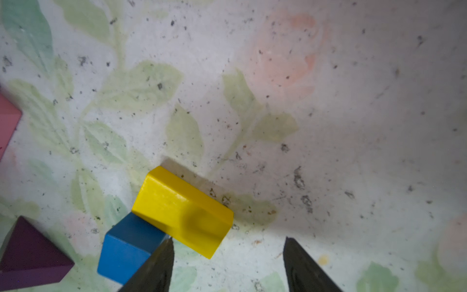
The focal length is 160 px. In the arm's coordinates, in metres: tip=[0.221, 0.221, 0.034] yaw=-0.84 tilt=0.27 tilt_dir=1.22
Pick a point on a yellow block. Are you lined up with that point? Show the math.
Yellow block: pixel (171, 204)
Where the gripper would land: (229, 236)
Offset right in the picture ~ -0.036 m
Offset up in the picture ~ 0.019 m
Picture right, in the arm's axes = (cos(yaw), sin(yaw)) = (cos(-0.84), sin(-0.84)) = (0.667, -0.745)
Picture up, in the arm's axes = (-sin(yaw), cos(yaw)) = (0.745, 0.667)
Move = offset right * picture right + offset up * picture up = -0.036 * (0.667, -0.745) + 0.019 * (0.745, 0.667) = (-0.010, 0.039) m
Goal = tip + move = (0.221, 0.221) + (-0.010, 0.039) = (0.211, 0.260) m
Length of the move = sqrt((-0.010)**2 + 0.039**2) = 0.040 m
Lined up (within 0.02 m)? 0.040 >= 0.02, so no
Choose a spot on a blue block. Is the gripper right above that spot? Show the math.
Blue block: pixel (133, 238)
Where the gripper would land: (229, 236)
Offset right in the picture ~ -0.058 m
Offset up in the picture ~ 0.001 m
Picture right, in the arm's axes = (cos(yaw), sin(yaw)) = (cos(-0.84), sin(-0.84)) = (0.667, -0.745)
Picture up, in the arm's axes = (-sin(yaw), cos(yaw)) = (0.745, 0.667)
Move = offset right * picture right + offset up * picture up = -0.058 * (0.667, -0.745) + 0.001 * (0.745, 0.667) = (-0.038, 0.044) m
Goal = tip + move = (0.221, 0.221) + (-0.038, 0.044) = (0.183, 0.265) m
Length of the move = sqrt((-0.038)**2 + 0.044**2) = 0.058 m
Lined up (within 0.02 m)? 0.058 >= 0.02, so no
